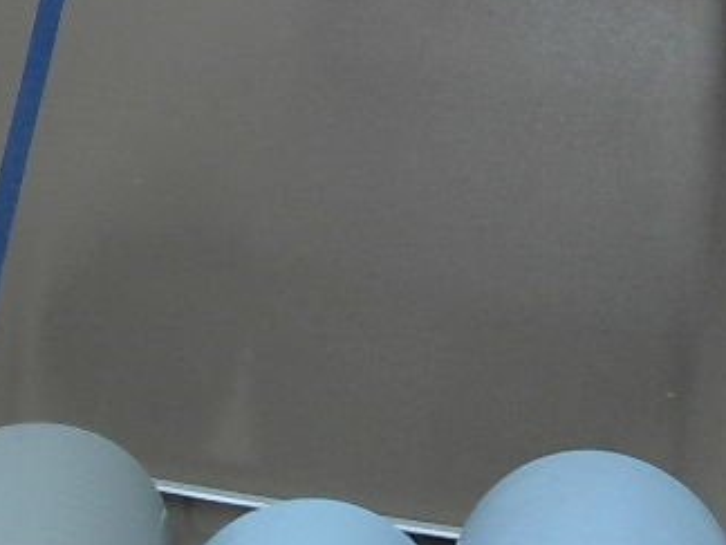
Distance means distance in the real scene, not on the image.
[INFO] measured distance pixel 25,333 to pixel 543,357: 0.189 meters
[INFO] measured distance pixel 234,160 to pixel 285,229: 0.033 meters
[INFO] measured distance pixel 162,377 to pixel 28,90: 0.122 meters
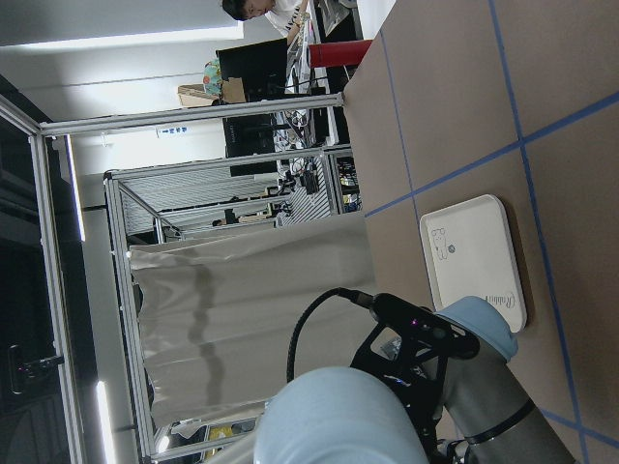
[INFO] measured distance pixel 532,297 to pixel 313,210: 1.752 meters
[INFO] measured distance pixel 224,335 to pixel 424,382: 1.606 meters
[INFO] measured distance pixel 146,257 to pixel 479,52: 1.561 meters
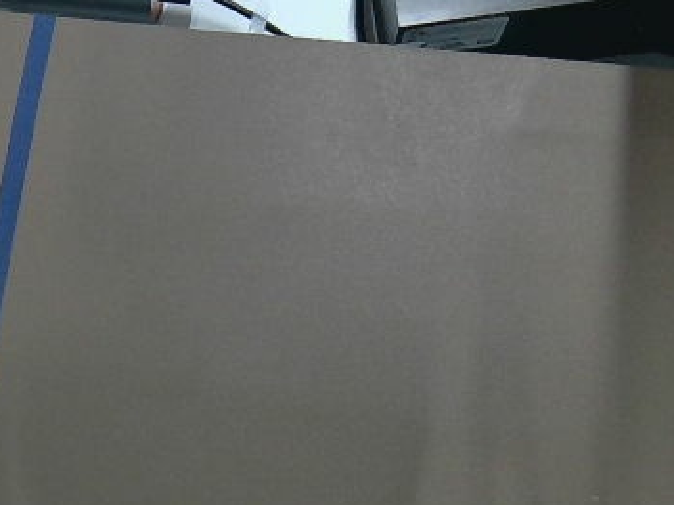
[INFO] measured distance pixel 579,364 to pixel 121,469: 0.187 meters
[INFO] measured distance pixel 290,352 to pixel 410,165: 0.093 meters
[INFO] measured distance pixel 211,159 to pixel 452,324: 0.121 meters
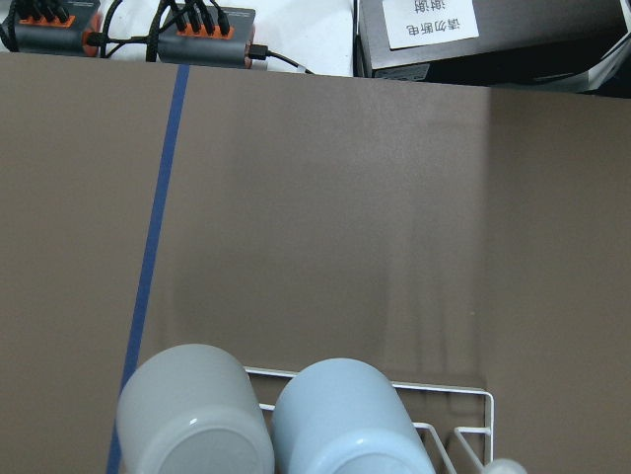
[INFO] measured distance pixel 122,436 to pixel 19,153: 0.279 meters
[INFO] measured distance pixel 185,74 to pixel 323,81: 0.115 meters
[INFO] measured distance pixel 364,277 to pixel 428,141: 0.118 meters
